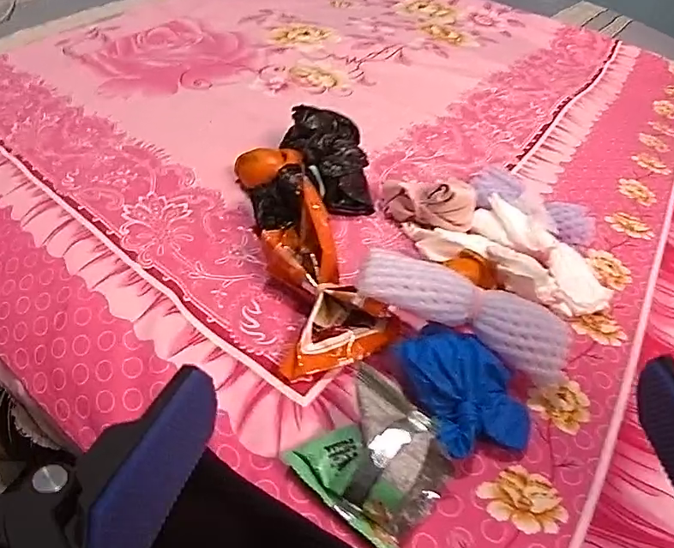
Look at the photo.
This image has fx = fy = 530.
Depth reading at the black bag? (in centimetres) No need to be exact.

About 47 cm

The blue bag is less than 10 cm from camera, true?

No

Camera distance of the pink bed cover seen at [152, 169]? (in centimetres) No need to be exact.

About 48 cm

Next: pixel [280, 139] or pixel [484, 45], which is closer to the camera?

Pixel [280, 139]

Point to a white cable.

I can't spot any white cable.

